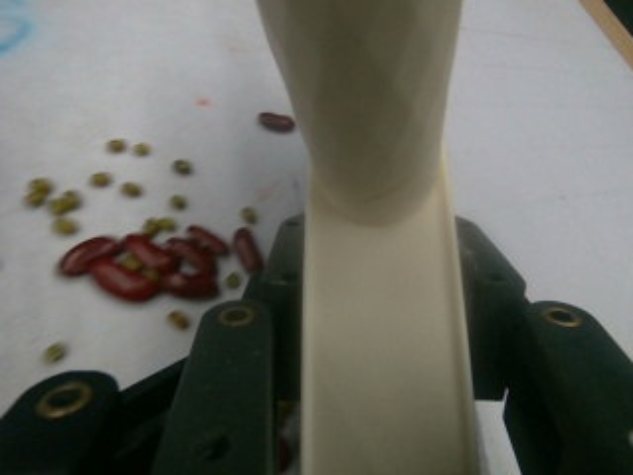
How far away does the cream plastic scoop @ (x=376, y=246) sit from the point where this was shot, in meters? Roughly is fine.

0.08 m.

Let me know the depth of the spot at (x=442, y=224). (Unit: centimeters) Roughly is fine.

9 cm.

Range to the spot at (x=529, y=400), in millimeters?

65 mm.

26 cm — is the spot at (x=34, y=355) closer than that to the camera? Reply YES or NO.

YES.

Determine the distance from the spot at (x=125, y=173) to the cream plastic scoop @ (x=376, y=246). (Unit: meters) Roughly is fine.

0.09 m.

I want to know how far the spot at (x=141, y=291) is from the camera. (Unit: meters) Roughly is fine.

0.12 m.

